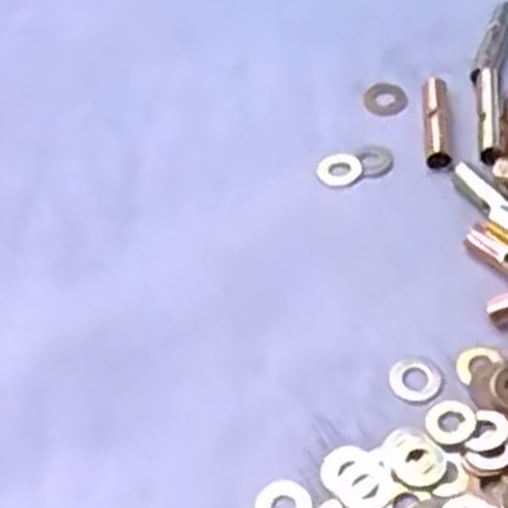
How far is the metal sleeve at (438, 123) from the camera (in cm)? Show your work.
Edge pixels: (433, 76), (440, 170)
Physical span ~ 3.6 cm
Span in pixels = sqrt((440 - 433)**2 + (170 - 76)**2) = 94 px
Focal length ~ 1020 px
Distance from the camera = focal length * physical span / span in pixels = 1020 * 3.6 / 94 = 39.1 cm
